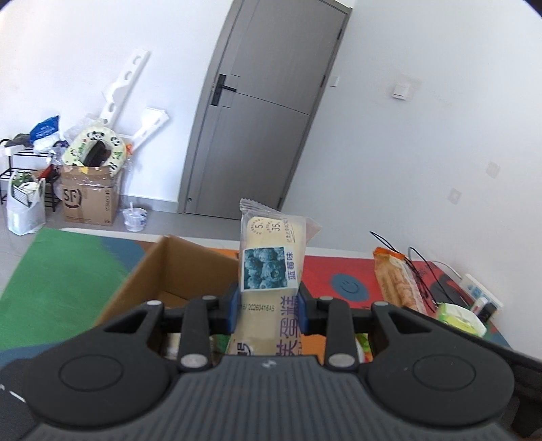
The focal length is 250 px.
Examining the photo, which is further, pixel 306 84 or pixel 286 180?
pixel 286 180

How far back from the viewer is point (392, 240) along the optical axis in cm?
107.4

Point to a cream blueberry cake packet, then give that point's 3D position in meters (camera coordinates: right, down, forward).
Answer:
[271, 258], at (0.002, 0.017, 0.138)

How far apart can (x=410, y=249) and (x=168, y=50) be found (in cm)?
184.1

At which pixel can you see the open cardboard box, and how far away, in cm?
(176, 271), 32.3 cm

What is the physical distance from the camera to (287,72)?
160.8 centimetres

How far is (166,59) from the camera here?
4.333ft

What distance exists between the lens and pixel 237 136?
1783 mm

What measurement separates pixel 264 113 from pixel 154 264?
1.705m

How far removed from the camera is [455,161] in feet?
2.544

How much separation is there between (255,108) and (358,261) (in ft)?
4.850

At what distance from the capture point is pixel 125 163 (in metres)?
1.432

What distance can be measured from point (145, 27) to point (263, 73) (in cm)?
92.6

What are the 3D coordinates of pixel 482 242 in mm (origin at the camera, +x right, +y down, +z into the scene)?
(759, 52, 650)

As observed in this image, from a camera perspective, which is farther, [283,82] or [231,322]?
[283,82]

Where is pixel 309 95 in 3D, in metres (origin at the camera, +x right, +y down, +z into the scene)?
(0.317, -1.024, 1.750)

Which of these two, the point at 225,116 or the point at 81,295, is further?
the point at 225,116

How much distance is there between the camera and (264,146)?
1.884 metres

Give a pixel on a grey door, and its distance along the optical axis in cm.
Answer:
(268, 102), 170.1 cm

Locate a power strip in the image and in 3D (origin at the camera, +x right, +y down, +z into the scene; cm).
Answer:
(479, 292), at (69.5, 21.4, 58.9)

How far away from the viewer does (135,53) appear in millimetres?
1207
